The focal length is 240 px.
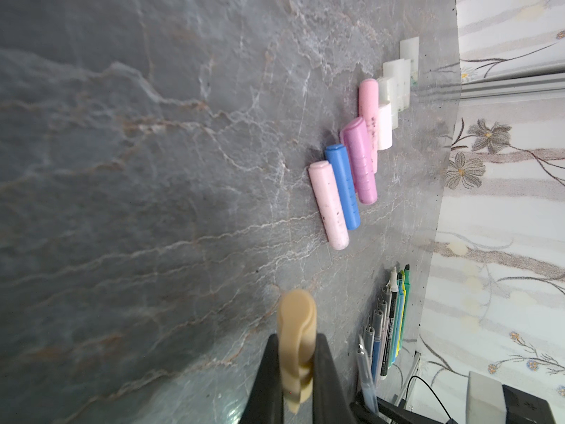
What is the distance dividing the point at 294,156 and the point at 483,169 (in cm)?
74.4

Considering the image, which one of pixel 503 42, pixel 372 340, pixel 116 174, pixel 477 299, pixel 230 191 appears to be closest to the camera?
pixel 116 174

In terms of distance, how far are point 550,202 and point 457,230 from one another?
0.202 metres

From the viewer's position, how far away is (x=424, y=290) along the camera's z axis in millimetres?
578

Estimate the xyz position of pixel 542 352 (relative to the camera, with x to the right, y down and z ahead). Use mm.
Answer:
(621, 315, 526)

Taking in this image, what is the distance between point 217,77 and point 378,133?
134 millimetres

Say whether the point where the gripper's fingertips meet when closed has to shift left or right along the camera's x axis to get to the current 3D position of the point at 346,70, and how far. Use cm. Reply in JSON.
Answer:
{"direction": "right", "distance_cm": 3.4}

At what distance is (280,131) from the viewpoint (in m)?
0.106

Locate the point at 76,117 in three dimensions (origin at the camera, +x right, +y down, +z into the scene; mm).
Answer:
(-46, -20, 57)

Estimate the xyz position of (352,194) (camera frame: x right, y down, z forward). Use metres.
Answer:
(0.045, -0.011, 0.148)

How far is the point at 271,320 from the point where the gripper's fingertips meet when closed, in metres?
0.030

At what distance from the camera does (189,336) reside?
88 millimetres

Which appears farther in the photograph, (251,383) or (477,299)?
(477,299)

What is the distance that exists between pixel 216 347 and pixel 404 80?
217 mm

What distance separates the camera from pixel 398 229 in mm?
294

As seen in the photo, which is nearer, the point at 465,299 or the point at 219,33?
the point at 219,33

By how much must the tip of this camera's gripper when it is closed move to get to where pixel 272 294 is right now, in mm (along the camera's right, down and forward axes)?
(-10, -11, 25)

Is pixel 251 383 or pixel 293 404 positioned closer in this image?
pixel 293 404

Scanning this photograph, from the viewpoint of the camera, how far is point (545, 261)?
1.729 feet

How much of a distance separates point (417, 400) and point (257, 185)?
0.902m

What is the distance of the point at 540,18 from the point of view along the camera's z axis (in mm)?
412

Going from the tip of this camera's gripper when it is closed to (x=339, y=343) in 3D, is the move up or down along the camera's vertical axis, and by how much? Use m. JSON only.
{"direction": "down", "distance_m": 0.053}

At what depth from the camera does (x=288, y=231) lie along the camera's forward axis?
0.401 feet

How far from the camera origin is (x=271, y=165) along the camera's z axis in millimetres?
105

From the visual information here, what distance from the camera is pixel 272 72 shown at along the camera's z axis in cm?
9.7

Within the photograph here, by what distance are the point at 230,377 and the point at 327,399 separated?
0.196 ft

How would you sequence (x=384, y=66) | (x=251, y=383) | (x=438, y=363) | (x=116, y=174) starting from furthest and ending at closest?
(x=438, y=363)
(x=384, y=66)
(x=251, y=383)
(x=116, y=174)
